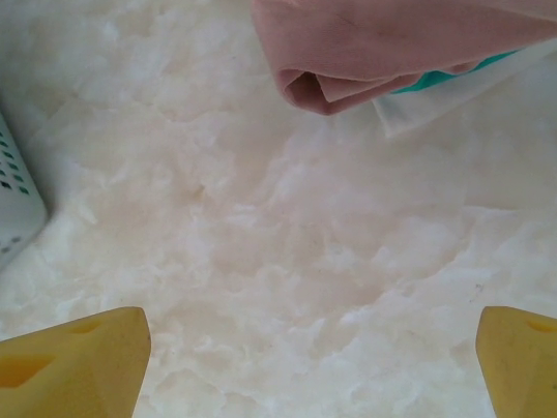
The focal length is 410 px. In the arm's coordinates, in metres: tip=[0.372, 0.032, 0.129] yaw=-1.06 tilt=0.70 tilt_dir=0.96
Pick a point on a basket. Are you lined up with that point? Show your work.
Basket: at (12, 210)
Going straight down, the gripper lands at: (393, 282)
Offset right in the picture ≈ -0.232 m
Offset up in the picture ≈ 0.040 m
Picture right, in the arm's axes = (cos(yaw), sin(yaw)) = (cos(-1.06), sin(-1.06)) = (0.489, -0.872)
Picture up, in the arm's axes = (-sin(yaw), cos(yaw)) = (0.872, 0.489)
Move = offset right · picture right + offset up · picture up = -0.232 · (0.489, -0.872) + 0.040 · (0.872, 0.489) = (-0.079, 0.222) m
New position = tip + move = (0.372, 0.032) + (-0.079, 0.222) = (0.293, 0.254) m
Distance to move = √((-0.079)² + 0.222²) = 0.236 m
Lined up (within 0.02 m)? 0.236 ≥ 0.02, so no
